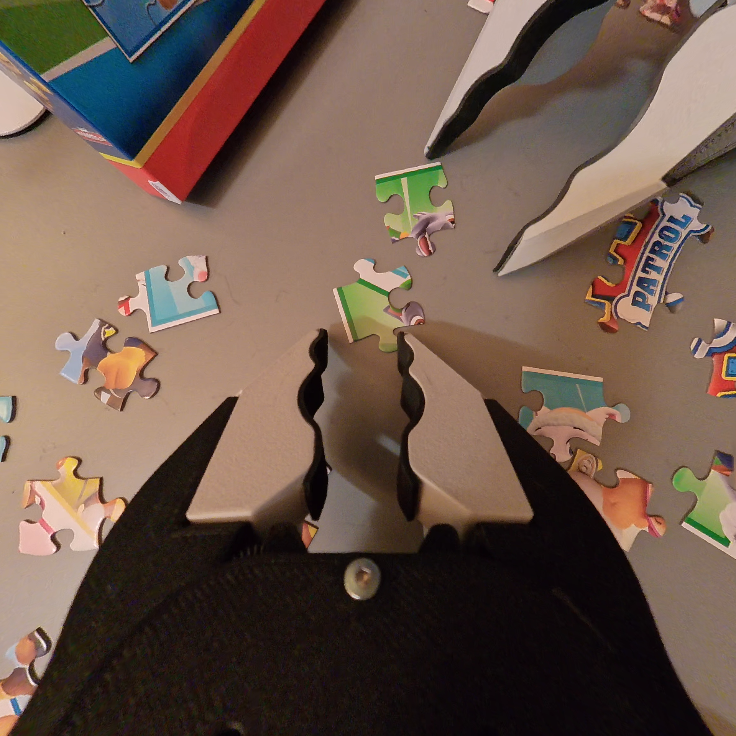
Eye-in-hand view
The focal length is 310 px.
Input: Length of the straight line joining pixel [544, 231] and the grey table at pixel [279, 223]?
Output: 0.128 metres
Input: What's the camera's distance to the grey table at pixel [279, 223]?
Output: 0.166 metres
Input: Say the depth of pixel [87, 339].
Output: 0.159 metres
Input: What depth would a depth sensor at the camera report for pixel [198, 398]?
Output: 0.155 metres
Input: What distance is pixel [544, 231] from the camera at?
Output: 0.128 metres
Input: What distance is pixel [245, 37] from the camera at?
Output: 0.143 metres
